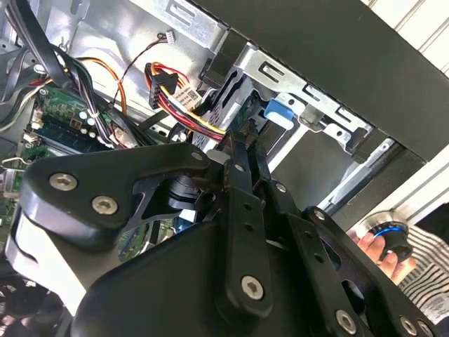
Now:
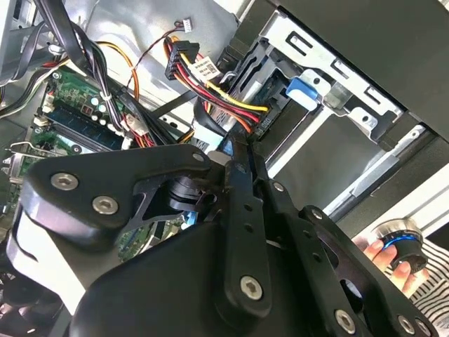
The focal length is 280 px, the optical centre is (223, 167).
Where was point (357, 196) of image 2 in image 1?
[335, 204]
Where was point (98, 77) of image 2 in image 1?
[84, 96]
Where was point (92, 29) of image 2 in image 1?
[76, 44]
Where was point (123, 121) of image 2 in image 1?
[111, 135]
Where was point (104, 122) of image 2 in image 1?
[93, 135]
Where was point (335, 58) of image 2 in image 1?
[306, 83]
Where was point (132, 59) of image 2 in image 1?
[117, 72]
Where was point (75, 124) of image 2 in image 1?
[65, 138]
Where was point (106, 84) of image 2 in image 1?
[93, 101]
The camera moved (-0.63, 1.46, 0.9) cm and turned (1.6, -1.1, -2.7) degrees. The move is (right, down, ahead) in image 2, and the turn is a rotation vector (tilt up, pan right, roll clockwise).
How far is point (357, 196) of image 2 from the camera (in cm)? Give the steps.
Match in image 1: (335, 204)
Lens distortion: small
Corrected for the turn = (335, 204) rotated by (-1.6, 1.1, 2.7) degrees = (340, 218)
Shift in y = 218 - 196 = 22 px
Pixels from centre = 218 - 167 = 51 px
Depth = (focal length * move down - pixels from centre * move ahead) / shift = (280 * 1.46 - 51 * 0.9) / 22 = (408.8 - 45.9) / 22 = 362.9 / 22 = 16.5 cm
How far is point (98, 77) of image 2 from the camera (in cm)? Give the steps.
Match in image 1: (84, 96)
Lens distortion: small
Corrected for the turn = (84, 96) rotated by (-1.6, 1.1, 2.7) degrees = (95, 99)
Shift in y = 99 - 77 = 22 px
Pixels from centre = 99 - 167 = -68 px
Depth = (focal length * move down - pixels from centre * move ahead) / shift = (280 * 1.46 - (-68) * 0.9) / 22 = (408.8 - (-61.2)) / 22 = 470 / 22 = 21.4 cm
